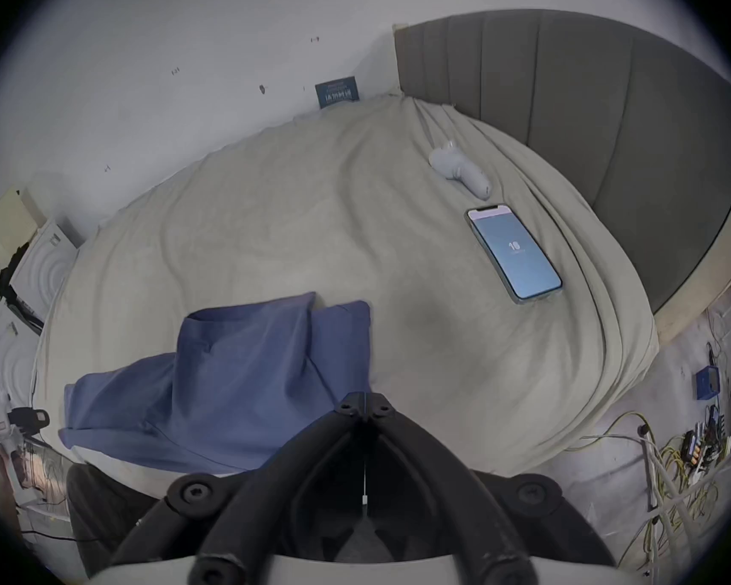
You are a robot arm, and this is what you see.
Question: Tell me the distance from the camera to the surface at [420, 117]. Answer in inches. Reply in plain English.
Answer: 19.1 in, roughly.

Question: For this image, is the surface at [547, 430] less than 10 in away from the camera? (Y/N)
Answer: Y

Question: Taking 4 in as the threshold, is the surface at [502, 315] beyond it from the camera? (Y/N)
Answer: Y

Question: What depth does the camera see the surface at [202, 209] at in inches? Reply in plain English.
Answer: About 17.4 in.

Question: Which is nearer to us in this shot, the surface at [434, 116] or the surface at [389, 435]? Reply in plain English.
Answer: The surface at [389, 435], by the look of it.

